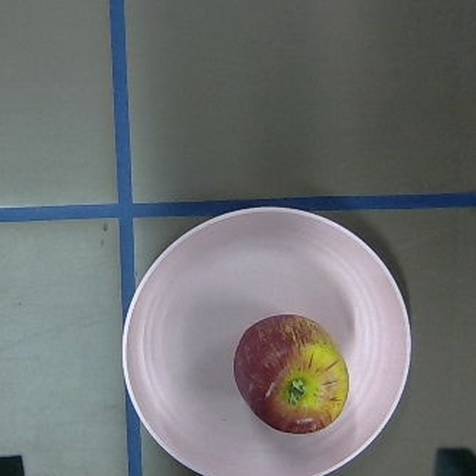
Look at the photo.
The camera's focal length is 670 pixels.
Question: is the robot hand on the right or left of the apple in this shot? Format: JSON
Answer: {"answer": "left"}

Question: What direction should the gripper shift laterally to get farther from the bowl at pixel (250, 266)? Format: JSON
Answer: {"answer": "left"}

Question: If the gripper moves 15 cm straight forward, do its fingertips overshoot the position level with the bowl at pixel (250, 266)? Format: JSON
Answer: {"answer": false}

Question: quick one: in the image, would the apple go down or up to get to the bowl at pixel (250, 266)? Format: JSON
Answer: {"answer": "up"}

